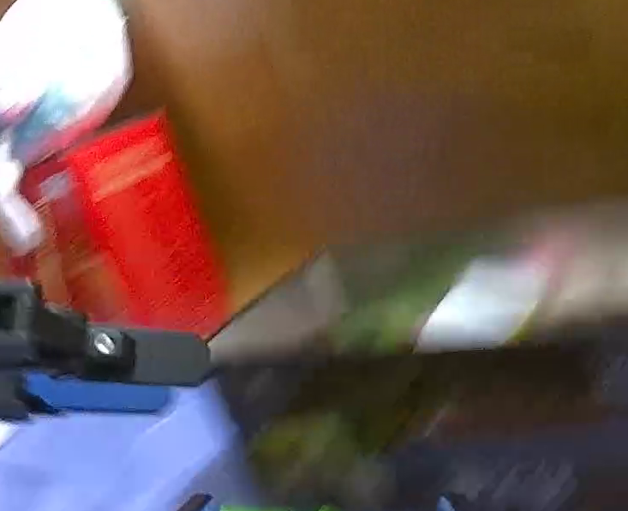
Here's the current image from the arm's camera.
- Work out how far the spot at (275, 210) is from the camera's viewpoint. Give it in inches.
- around 19.5 in
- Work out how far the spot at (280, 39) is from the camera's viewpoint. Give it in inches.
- around 16.6 in
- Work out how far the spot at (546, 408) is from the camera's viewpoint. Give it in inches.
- around 7.3 in
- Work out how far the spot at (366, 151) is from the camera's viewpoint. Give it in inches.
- around 16.9 in
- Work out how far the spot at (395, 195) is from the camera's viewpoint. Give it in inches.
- around 17.1 in
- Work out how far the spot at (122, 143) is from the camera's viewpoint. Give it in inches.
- around 17.9 in
